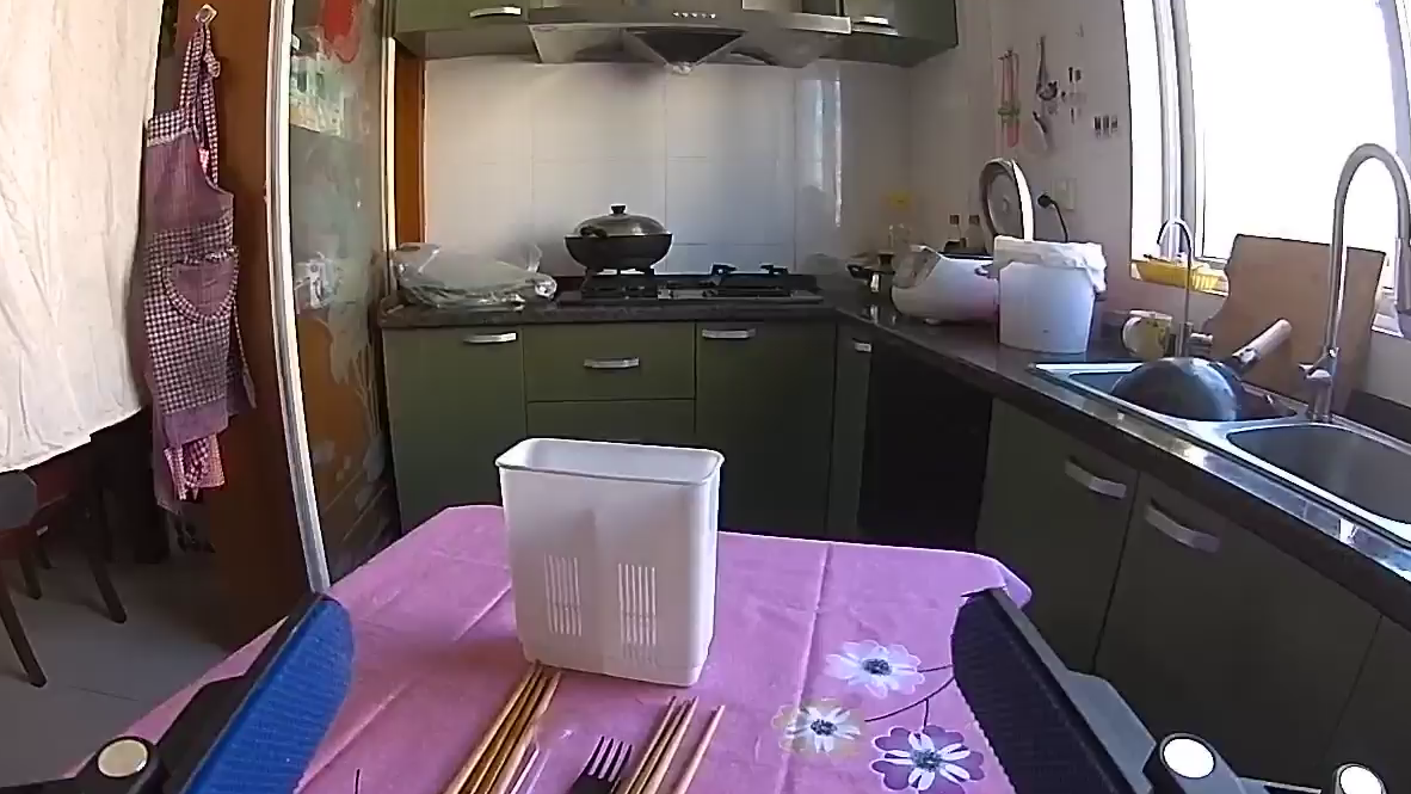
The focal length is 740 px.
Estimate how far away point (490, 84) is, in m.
2.318
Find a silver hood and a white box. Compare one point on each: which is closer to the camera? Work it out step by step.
Silver hood: at (679, 13), depth ≈ 187.8 cm
White box: at (612, 525), depth ≈ 46.5 cm
Depths: 46.5 < 187.8
Closer to the camera: white box
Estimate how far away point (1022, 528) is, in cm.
104.6
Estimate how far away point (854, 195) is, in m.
2.466
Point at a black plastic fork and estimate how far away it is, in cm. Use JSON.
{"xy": [592, 789], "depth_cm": 38.5}
